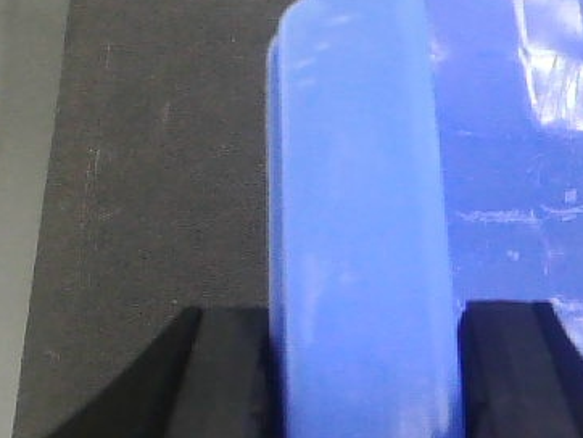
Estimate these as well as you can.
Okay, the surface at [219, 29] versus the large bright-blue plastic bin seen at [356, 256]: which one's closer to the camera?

the large bright-blue plastic bin seen at [356, 256]

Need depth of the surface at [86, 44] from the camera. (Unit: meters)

0.502 m

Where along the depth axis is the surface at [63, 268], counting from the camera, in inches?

17.9 in

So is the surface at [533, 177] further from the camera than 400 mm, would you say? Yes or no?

no

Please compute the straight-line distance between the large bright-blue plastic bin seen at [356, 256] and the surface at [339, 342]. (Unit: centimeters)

1.0 cm

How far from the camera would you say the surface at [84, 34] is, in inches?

19.9 in

